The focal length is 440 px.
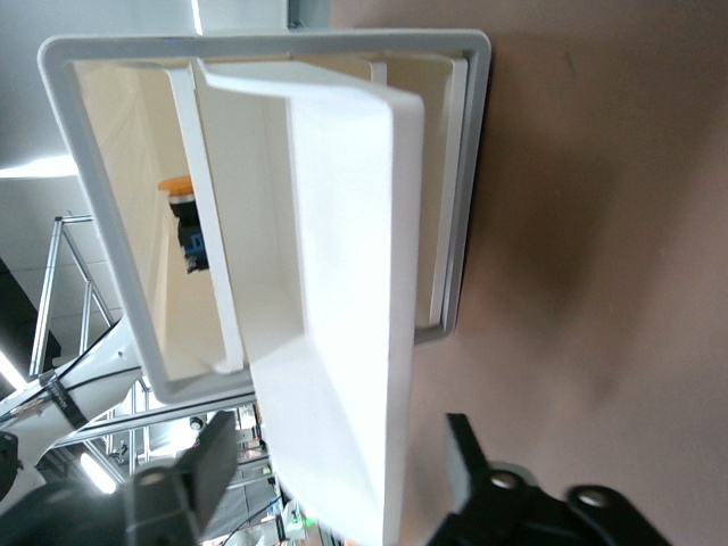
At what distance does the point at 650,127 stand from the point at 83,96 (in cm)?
32.0

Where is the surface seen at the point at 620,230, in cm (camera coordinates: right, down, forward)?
(14.4, -2.7, 25.0)

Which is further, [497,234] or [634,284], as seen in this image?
[497,234]

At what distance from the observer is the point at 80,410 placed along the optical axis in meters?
0.733

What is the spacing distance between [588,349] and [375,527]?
175 mm

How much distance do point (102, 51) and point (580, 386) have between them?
35.8 centimetres

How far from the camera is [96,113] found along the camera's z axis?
27.9cm

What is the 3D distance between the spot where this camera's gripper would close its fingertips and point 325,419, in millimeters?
176

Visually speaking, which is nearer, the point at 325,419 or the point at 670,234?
the point at 670,234

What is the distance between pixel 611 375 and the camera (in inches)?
10.68

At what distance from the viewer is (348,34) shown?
0.936 ft

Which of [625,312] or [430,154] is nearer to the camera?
[625,312]

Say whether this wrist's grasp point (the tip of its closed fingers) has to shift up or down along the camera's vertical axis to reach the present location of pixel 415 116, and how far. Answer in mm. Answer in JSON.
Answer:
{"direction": "up", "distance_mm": 114}

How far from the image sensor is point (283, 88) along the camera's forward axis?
0.160 metres

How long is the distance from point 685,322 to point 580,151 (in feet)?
0.374

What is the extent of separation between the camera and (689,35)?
0.655ft

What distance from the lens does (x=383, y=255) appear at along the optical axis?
0.560ft

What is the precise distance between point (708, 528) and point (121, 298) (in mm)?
389

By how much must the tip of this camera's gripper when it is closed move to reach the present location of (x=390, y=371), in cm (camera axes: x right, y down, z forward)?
(2.0, -2.2, 2.4)

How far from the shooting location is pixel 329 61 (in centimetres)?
30.0

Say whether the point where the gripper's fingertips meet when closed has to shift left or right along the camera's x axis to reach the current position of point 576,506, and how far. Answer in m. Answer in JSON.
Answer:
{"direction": "right", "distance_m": 0.058}

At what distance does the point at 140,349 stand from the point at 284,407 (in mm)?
124

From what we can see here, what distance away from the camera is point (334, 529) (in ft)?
0.908

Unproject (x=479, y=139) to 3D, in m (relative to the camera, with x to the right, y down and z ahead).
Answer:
(0.092, -0.114, 0.361)

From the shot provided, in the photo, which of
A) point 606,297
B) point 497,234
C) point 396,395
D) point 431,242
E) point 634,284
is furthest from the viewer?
point 431,242

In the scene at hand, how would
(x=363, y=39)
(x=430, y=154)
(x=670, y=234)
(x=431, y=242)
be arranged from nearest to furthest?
1. (x=670, y=234)
2. (x=363, y=39)
3. (x=430, y=154)
4. (x=431, y=242)

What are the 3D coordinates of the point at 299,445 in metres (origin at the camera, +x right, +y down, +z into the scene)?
(-0.049, 0.122, 0.320)
